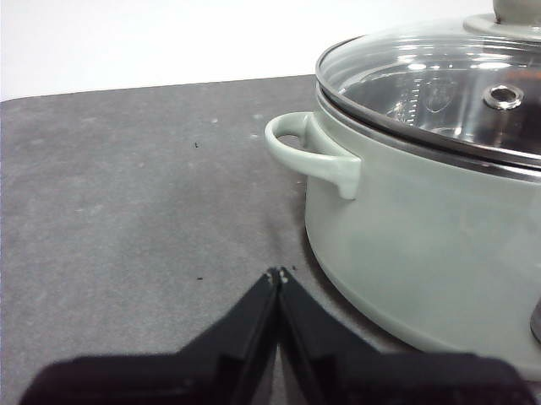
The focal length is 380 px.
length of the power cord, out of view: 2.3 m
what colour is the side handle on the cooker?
pale green
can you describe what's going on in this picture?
a big pale green pot-like cooker with a clear lid sits on the right side of a dark grey surface. the dark tips of a gripper poke in from the bottom edge, and the rest of the surface is mostly empty.
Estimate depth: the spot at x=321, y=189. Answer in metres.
0.243 m
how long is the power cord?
the power cord is 2.3 m long.
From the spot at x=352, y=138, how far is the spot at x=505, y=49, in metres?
0.195 m
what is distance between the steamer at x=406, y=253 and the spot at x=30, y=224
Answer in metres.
0.342 m
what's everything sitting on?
a dark grey, flat surface
